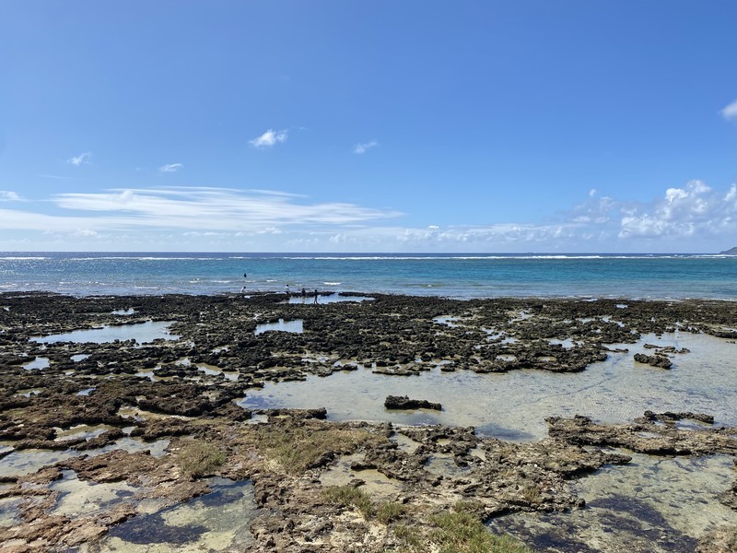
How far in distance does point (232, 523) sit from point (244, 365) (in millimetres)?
11151

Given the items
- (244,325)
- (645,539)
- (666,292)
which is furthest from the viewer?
(666,292)

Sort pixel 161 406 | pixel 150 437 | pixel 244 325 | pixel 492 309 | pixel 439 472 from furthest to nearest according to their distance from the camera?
1. pixel 492 309
2. pixel 244 325
3. pixel 161 406
4. pixel 150 437
5. pixel 439 472

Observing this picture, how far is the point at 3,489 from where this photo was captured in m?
8.11

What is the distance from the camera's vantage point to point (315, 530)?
6914 mm

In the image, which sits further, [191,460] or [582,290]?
[582,290]

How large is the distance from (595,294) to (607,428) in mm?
40259

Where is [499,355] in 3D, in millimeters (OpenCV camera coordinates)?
(5660, 3396, 19906)

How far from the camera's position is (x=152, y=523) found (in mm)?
7129

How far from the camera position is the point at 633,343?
74.1 ft

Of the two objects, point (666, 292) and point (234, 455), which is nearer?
point (234, 455)

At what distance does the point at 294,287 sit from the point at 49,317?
1198 inches

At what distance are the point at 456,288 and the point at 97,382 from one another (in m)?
43.6

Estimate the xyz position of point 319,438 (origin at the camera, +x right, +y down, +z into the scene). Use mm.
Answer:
(-1102, 3614, 10320)

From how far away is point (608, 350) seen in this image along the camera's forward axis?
20.8 m

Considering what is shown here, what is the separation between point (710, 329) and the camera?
84.4 feet

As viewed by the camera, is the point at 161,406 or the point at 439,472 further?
the point at 161,406

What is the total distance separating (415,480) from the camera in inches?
335

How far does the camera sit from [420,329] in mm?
25922

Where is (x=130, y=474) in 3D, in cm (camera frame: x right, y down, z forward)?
(-447, 371, 866)

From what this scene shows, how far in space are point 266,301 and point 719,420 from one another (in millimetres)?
33521

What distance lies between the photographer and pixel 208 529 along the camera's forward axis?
699cm

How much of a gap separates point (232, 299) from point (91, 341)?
64.3ft
